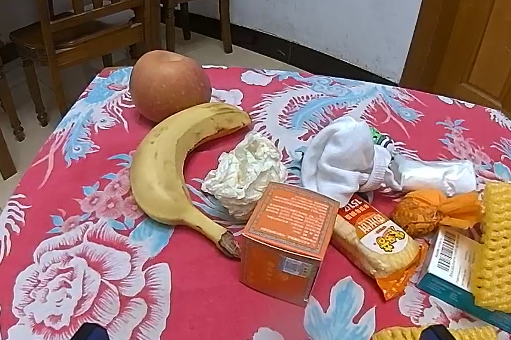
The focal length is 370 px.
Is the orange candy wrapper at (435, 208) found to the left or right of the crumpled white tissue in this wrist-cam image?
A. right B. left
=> A
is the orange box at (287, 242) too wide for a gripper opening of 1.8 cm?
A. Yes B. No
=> A
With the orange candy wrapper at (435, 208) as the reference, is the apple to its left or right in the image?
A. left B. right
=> A
